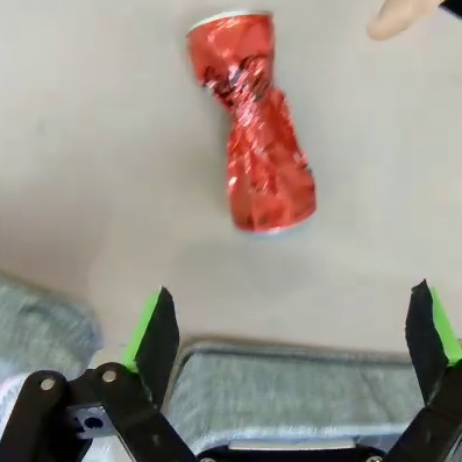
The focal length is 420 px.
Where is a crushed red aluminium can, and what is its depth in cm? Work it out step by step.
Pixel: (231, 45)
Opposite edges: (225, 14), (280, 229)
Size in the image = √((280 - 225)² + (229 - 14)²) = 222 px
True size ≈ 11.9 cm
Distance from the camera = focal length · true size / size in the image = 420 · 11.9 / 222 = 22.5 cm
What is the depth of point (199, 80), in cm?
25.9
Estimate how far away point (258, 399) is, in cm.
24.3
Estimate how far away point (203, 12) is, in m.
0.250
